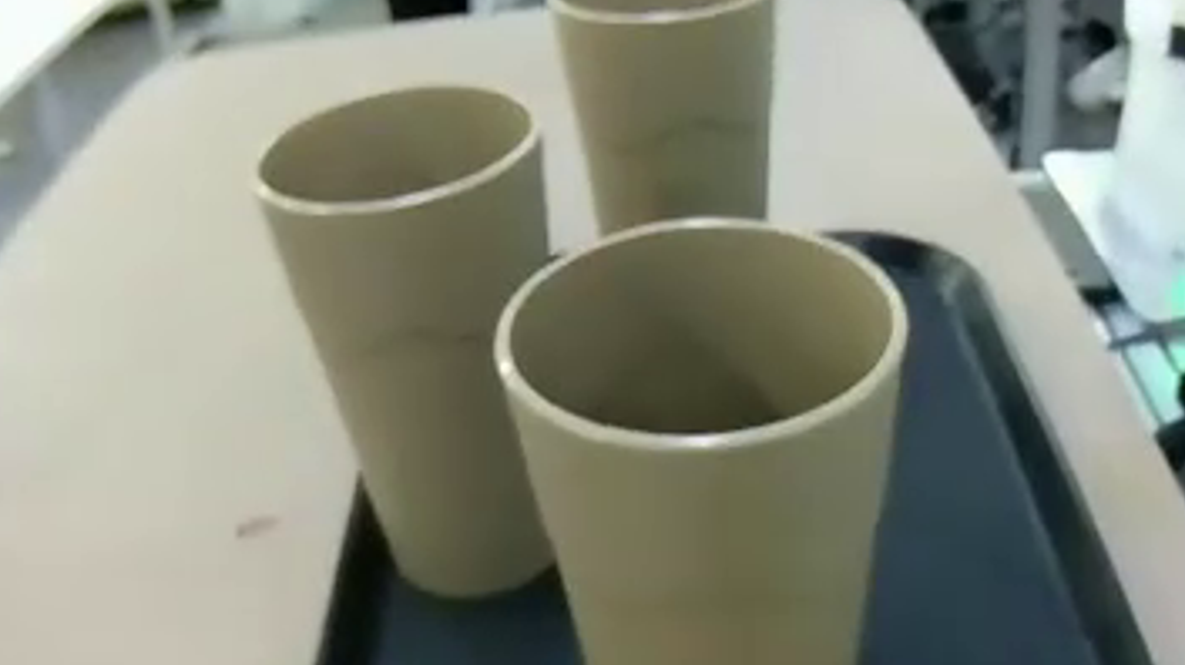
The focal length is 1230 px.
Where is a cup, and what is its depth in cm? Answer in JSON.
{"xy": [699, 367], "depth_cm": 30.8}
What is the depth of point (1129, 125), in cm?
77.5
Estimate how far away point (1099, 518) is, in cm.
42.0
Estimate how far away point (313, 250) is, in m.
0.33
